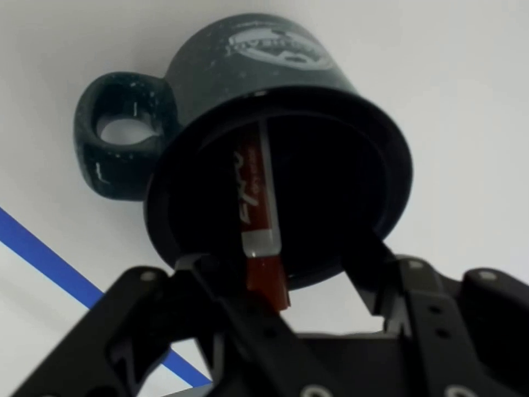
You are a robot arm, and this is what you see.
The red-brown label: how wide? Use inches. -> 0.5 inches.
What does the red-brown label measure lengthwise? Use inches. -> 1.6 inches.
